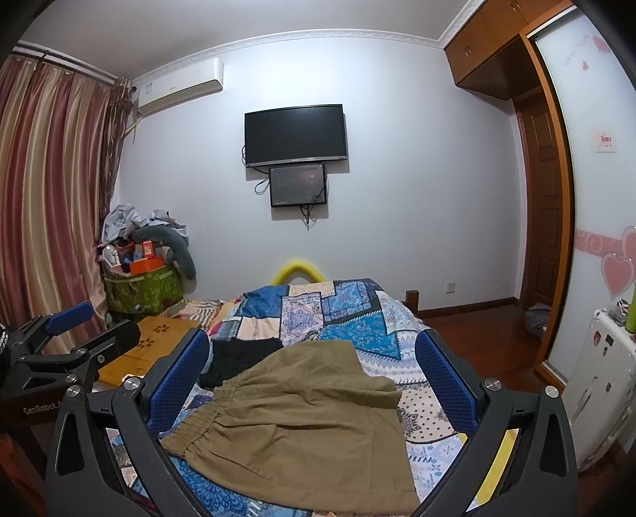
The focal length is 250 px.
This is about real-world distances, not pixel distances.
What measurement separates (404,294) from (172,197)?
205.7 centimetres

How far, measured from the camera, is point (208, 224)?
1.798 m

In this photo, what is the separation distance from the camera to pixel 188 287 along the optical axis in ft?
6.268

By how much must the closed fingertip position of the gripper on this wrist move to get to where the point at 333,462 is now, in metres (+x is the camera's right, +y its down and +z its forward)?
(0.030, 0.234, 0.123)

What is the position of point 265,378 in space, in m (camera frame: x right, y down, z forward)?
(-0.092, 0.233, 0.455)

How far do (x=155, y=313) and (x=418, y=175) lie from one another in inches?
86.20

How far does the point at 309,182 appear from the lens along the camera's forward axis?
5.374 ft

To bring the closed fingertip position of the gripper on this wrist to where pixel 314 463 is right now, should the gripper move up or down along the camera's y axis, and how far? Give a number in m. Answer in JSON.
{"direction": "down", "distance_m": 0.233}

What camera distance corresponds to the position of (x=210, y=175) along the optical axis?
1.719 metres

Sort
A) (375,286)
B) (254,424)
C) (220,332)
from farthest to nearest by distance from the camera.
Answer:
(375,286) > (220,332) > (254,424)

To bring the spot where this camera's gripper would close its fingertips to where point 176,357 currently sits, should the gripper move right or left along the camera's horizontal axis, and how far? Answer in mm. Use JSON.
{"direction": "left", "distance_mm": 57}

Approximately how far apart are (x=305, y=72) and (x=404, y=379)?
205.5 centimetres

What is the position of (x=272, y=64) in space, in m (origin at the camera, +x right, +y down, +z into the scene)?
(-0.308, -1.611, 1.492)

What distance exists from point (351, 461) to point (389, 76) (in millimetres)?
2230

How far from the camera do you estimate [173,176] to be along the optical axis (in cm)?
172.6

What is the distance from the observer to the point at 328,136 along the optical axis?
1.567 m

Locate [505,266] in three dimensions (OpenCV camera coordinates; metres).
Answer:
(1.822, 0.025, 1.774)

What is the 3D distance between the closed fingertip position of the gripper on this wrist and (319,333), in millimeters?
599

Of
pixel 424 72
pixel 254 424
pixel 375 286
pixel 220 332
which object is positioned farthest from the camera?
pixel 424 72

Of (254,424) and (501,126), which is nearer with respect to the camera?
(254,424)

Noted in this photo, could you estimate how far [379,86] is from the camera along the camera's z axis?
1.506m

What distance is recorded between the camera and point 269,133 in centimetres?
157.5

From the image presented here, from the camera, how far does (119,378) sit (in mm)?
546

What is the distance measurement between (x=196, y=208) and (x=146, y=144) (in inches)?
34.30

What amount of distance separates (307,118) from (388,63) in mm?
903

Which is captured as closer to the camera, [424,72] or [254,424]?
[254,424]

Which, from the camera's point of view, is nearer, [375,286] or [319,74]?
[375,286]
